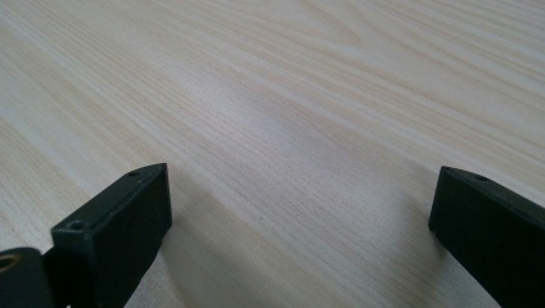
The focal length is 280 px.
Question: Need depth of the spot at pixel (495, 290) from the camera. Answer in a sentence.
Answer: Relative to the camera, the spot at pixel (495, 290) sits at a depth of 2.5 inches.

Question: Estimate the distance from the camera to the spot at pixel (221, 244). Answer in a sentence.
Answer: Measured from the camera, the spot at pixel (221, 244) is 3.8 inches away.

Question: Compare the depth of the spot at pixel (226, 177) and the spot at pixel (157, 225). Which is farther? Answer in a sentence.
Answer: Between the spot at pixel (226, 177) and the spot at pixel (157, 225), the greater distance from the camera belongs to the spot at pixel (226, 177).

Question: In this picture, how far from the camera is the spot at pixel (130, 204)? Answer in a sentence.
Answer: In camera coordinates, the spot at pixel (130, 204) has a depth of 2.5 inches.

